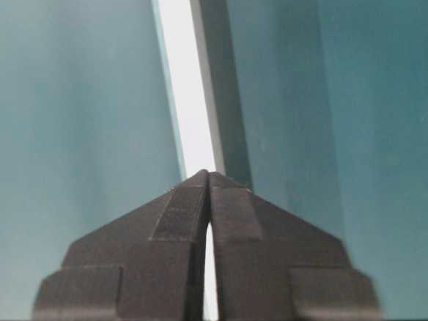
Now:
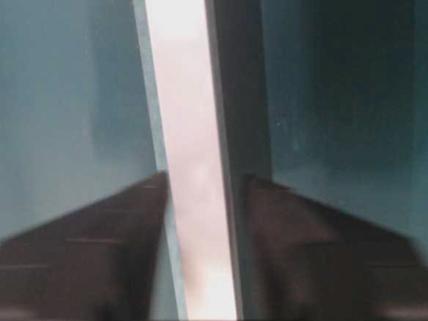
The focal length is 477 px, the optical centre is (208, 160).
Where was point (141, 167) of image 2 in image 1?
[167, 157]
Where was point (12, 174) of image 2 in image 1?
[92, 165]
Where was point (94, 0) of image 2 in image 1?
[140, 62]
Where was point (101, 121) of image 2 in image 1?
[144, 130]
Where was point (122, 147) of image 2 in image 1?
[156, 145]
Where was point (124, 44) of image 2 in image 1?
[156, 85]
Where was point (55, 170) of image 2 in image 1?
[117, 161]
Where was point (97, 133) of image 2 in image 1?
[142, 137]
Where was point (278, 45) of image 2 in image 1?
[243, 81]
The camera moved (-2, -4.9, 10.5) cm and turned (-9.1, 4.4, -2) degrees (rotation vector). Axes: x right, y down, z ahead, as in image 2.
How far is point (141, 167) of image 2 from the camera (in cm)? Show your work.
Match in image 1: (167, 157)
Lens distortion: small
Without the rotation = (167, 157) rotated by (9.1, -4.4, 2) degrees = (130, 78)
Parallax in y = 78 − 167 = -89 px
Pixels from centre = 78 − 160 = -82 px
Depth = (focal length × move down − pixels from centre × move ahead) / parallax = (477 × (-4.9) − (-82) × 10.5) / (-89) = (-2337.3 − (-861)) / (-89) = -1476.3 / (-89) = 16.6 cm
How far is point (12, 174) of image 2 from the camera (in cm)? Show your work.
Match in image 1: (92, 165)
Lens distortion: small
Without the rotation = (92, 165) rotated by (9.1, -4.4, 2) degrees = (52, 83)
Parallax in y = 83 − 174 = -91 px
Pixels from centre = 83 − 160 = -77 px
Depth = (focal length × move down − pixels from centre × move ahead) / parallax = (477 × (-4.9) − (-77) × 10.5) / (-91) = (-2337.3 − (-808.5)) / (-91) = -1528.8 / (-91) = 16.8 cm
